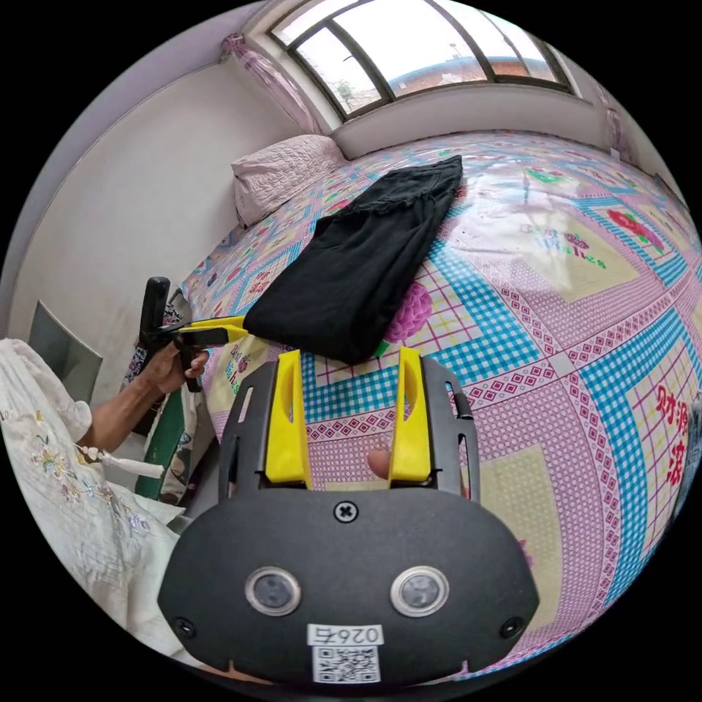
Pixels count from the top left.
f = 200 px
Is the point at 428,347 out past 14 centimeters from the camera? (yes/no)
yes
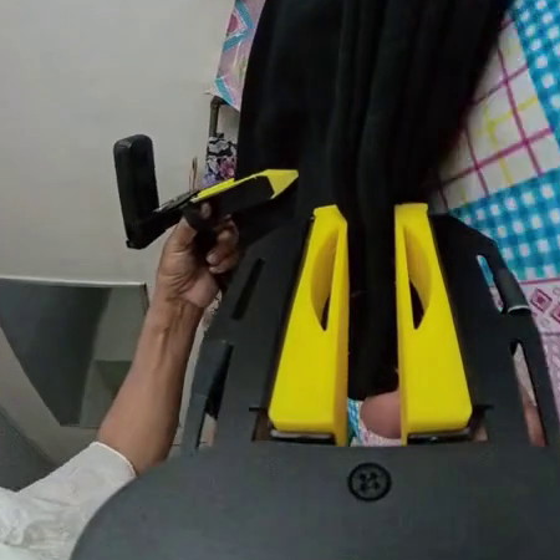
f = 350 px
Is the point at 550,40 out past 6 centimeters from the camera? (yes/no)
yes
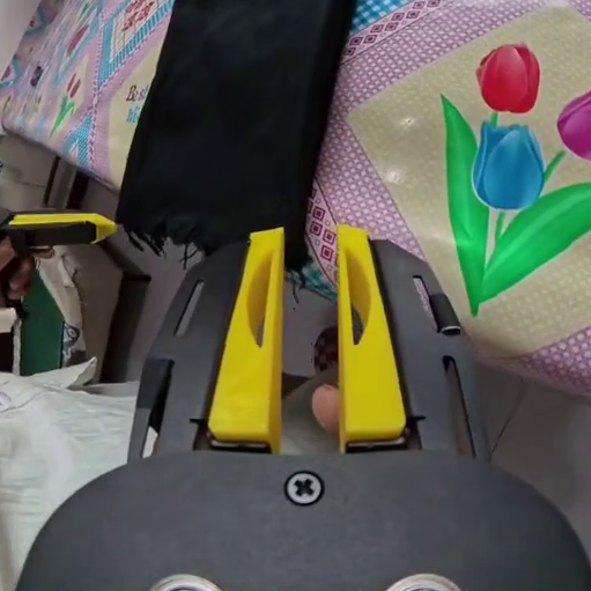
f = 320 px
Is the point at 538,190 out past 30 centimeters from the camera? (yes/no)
no
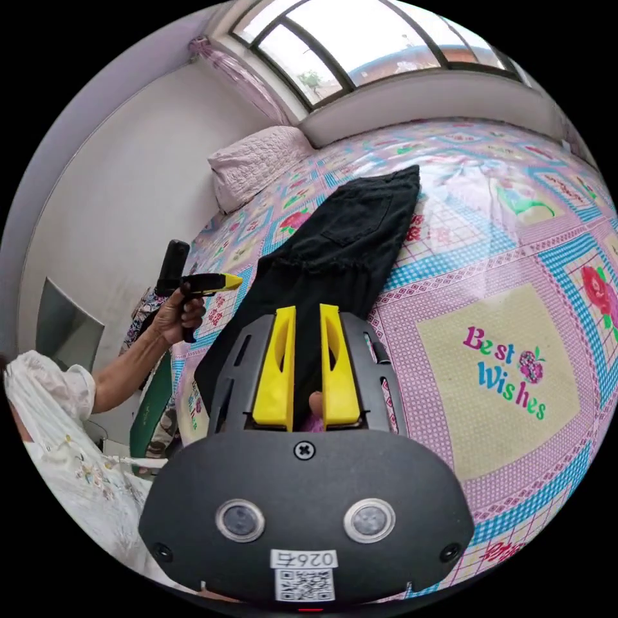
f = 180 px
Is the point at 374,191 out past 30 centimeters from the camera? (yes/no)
yes
